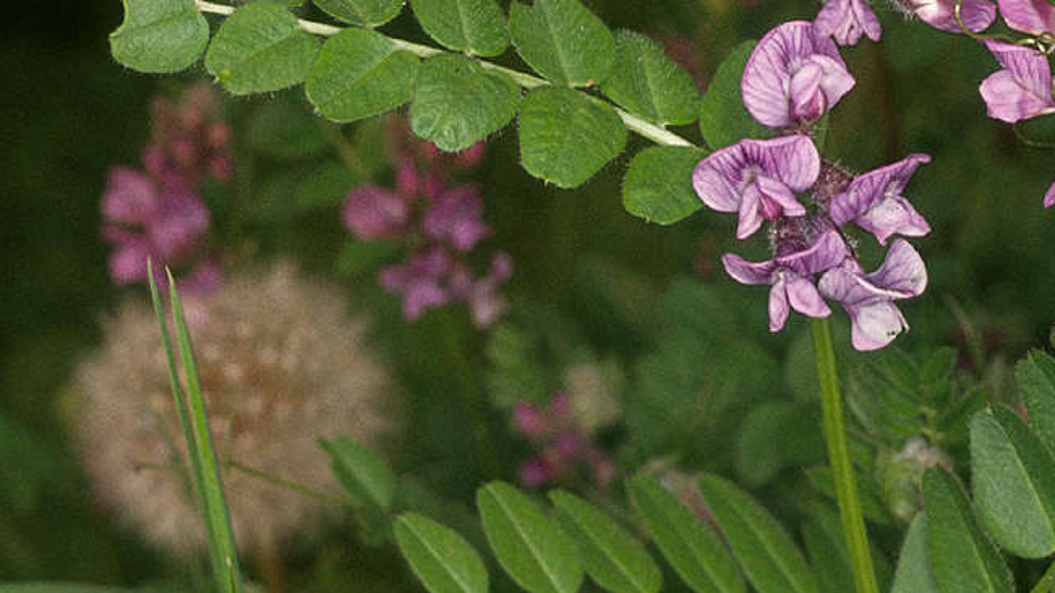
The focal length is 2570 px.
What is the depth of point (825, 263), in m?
0.244
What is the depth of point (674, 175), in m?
0.259
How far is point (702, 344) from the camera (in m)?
0.375
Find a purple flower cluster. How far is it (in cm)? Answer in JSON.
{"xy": [815, 190], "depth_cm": 25.0}
